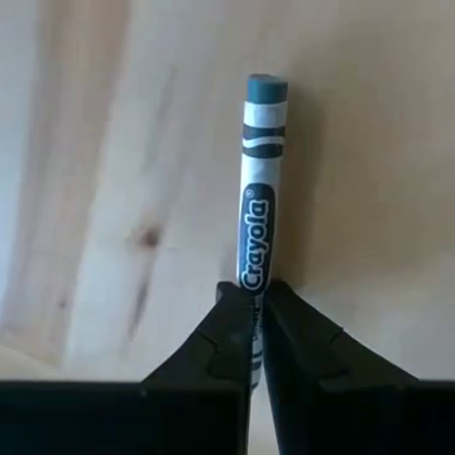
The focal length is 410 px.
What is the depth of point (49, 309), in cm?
12.9
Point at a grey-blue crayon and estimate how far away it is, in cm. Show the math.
Pixel: (266, 99)
Edges: (251, 374), (267, 75)
Apparent span = √((267 - 251)² + (374 - 75)²) = 299 px
Actual span ≈ 5.6 cm
Distance = focal length · actual span / apparent span = 410 · 5.6 / 299 = 7.7 cm
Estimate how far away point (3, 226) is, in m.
0.12
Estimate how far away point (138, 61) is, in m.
0.09
